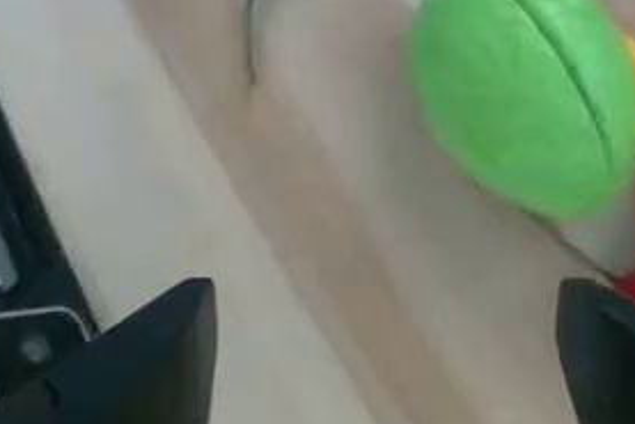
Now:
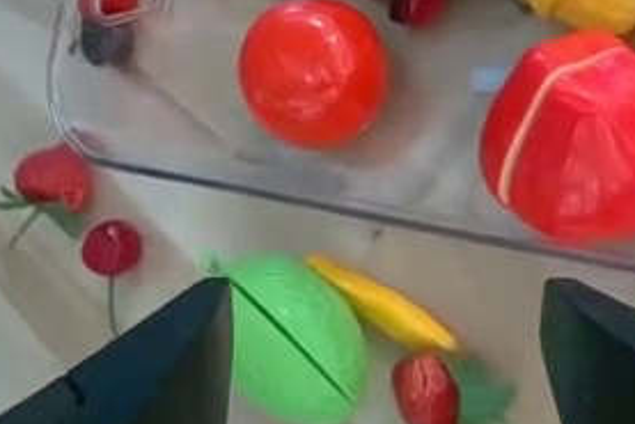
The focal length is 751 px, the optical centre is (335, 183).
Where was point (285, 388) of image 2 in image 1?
[534, 133]
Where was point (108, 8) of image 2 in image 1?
out of view
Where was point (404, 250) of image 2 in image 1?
out of view
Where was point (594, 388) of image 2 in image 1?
on the gripper
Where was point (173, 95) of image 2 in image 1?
out of view
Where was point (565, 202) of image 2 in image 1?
out of view
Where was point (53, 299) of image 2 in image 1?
out of view
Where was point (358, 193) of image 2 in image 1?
out of view
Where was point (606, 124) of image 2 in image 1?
out of view
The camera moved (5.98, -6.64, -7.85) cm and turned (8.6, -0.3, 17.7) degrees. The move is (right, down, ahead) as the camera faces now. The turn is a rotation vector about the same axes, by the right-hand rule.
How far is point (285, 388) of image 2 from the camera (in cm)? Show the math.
Same point in image 1: (534, 133)
Lens distortion: small
Without the rotation = (534, 133) rotated by (-8.6, 0.3, -17.7) degrees = (530, 185)
Shift in x = 530 - 285 = 245 px
Pixels from centre = 530 - 335 = 195 px
Depth = (focal length * move right - pixels from centre * move ahead) / shift = (751 * 5.98 - 195 * (-7.85)) / 245 = (4490.98 - (-1530.75)) / 245 = 6021.73 / 245 = 24.6 cm
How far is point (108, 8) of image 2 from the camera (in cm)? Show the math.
Same point in image 1: out of view, so can't triangulate
Depth: about 34.4 cm
